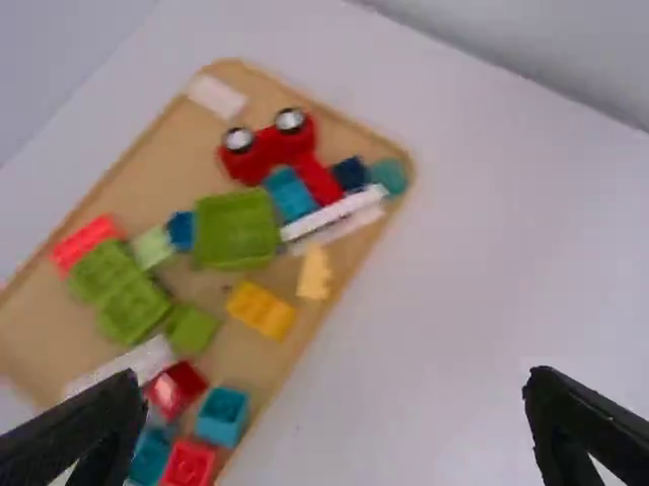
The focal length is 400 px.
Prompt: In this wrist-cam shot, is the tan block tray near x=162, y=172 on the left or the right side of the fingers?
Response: left

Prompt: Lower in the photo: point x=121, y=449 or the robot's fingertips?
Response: point x=121, y=449

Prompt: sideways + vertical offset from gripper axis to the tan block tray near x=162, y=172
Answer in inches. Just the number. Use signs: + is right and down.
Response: -7.0, 1.5

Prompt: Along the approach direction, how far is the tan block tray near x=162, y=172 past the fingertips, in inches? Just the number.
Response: 13.1

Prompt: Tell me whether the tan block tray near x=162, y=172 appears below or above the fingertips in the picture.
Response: above

